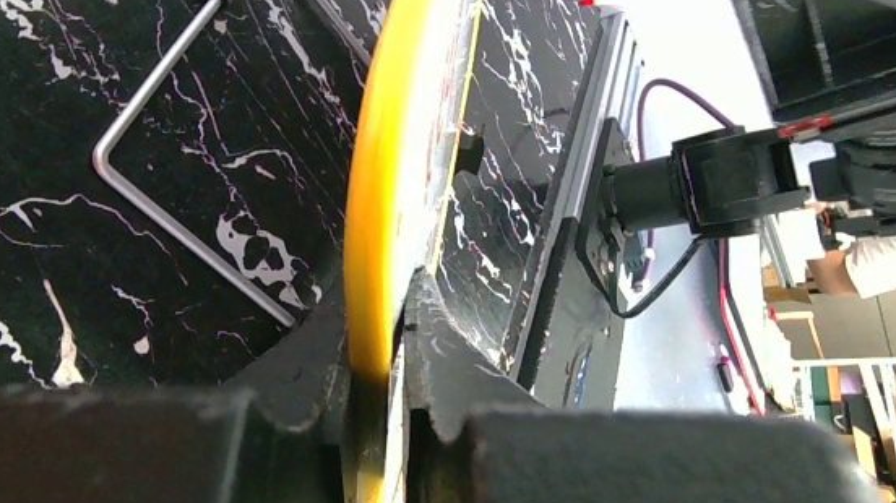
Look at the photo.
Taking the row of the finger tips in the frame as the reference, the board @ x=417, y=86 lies above it.
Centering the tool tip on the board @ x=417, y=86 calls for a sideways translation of 0.6 cm right.
